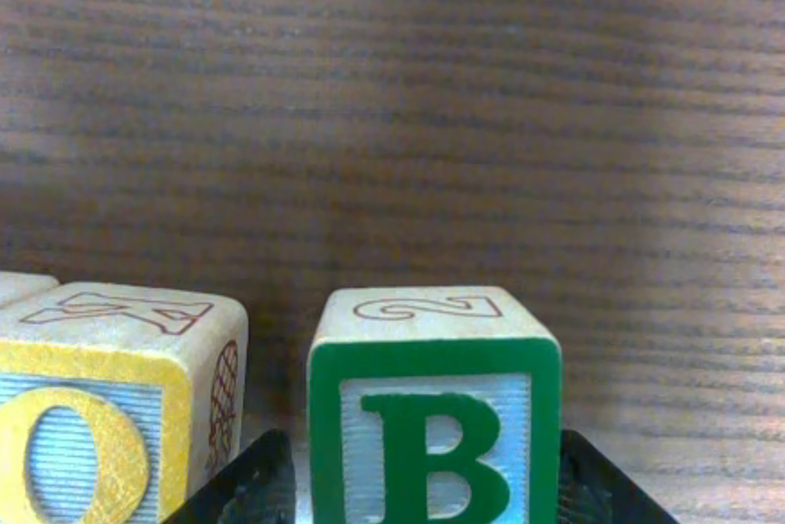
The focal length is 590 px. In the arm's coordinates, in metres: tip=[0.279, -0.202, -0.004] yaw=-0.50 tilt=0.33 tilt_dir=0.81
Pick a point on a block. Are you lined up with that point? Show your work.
Block: at (436, 359)
Spot straight below the gripper: (408, 465)
Offset right in the picture: about 0.001 m
Offset up in the picture: about 0.026 m
Picture right, in the arm's axes = (cos(yaw), sin(yaw)) = (cos(-0.50), sin(-0.50)) = (0.878, -0.479)
Picture up, in the arm's axes = (-sin(yaw), cos(yaw)) = (0.479, 0.878)
Move = offset right * picture right + offset up * picture up = 0.001 * (0.878, -0.479) + 0.026 * (0.479, 0.878) = (0.013, 0.022) m
Target = tip + move = (0.279, -0.202) + (0.013, 0.022) = (0.292, -0.180) m
Length of the move = sqrt(0.013^2 + 0.022^2) = 0.026 m
Lined up (within 0.02 m)? 0.026 >= 0.02, so no
